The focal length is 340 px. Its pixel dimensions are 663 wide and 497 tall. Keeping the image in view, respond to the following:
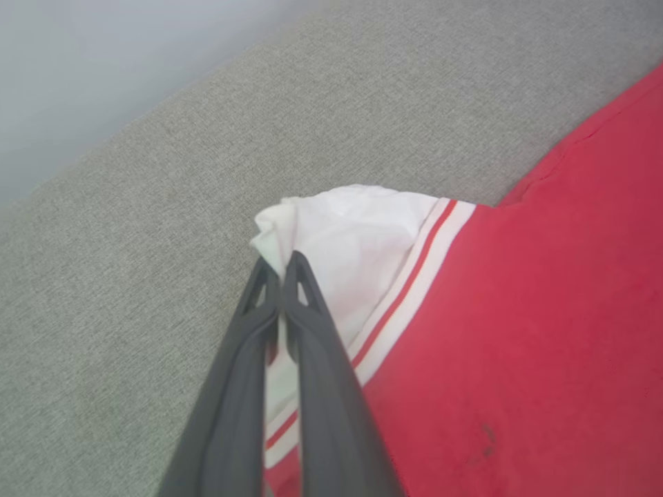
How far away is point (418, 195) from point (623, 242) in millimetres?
125

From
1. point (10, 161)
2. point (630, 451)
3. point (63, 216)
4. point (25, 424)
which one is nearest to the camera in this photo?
point (25, 424)

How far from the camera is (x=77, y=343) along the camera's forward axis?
0.561 feet

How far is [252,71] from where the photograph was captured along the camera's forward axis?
0.251 meters

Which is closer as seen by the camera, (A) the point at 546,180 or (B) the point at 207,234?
(B) the point at 207,234

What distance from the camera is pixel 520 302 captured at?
0.194m

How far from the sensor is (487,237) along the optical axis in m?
0.205

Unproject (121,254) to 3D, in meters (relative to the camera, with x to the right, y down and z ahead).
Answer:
(-0.126, 0.004, 0.191)

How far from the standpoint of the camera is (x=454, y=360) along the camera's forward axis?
0.181 m

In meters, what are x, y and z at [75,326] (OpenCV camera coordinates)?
(-0.143, 0.044, 0.174)

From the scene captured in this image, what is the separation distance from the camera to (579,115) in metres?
0.245

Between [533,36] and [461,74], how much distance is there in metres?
0.080

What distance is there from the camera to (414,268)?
0.192 m

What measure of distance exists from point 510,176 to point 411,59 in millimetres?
116

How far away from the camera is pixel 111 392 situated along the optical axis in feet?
0.536

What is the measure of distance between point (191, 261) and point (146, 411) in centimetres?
8.1

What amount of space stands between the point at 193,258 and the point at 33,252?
106mm

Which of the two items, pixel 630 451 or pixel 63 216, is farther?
pixel 63 216

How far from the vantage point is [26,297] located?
0.587ft

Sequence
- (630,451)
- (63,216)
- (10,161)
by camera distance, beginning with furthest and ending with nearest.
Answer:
1. (10,161)
2. (63,216)
3. (630,451)

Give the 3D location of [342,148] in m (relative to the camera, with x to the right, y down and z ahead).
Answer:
(0.008, -0.067, 0.223)

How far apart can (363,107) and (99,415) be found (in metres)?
0.244
